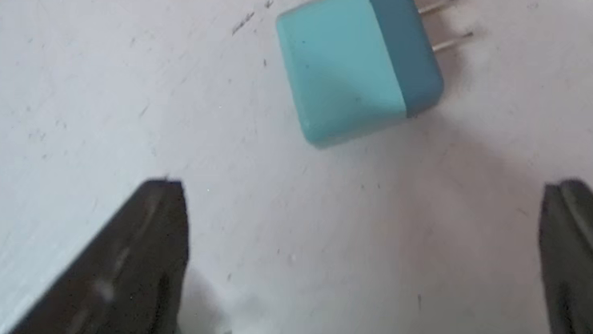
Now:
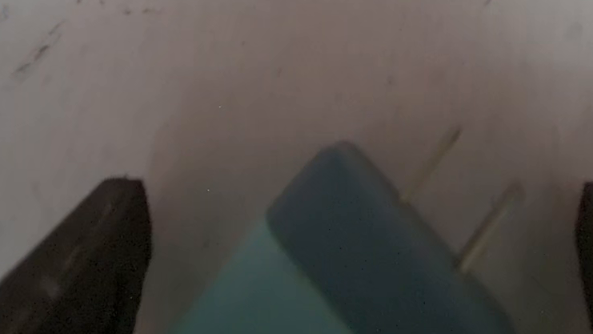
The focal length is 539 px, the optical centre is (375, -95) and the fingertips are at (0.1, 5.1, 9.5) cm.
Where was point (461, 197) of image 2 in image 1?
[444, 29]
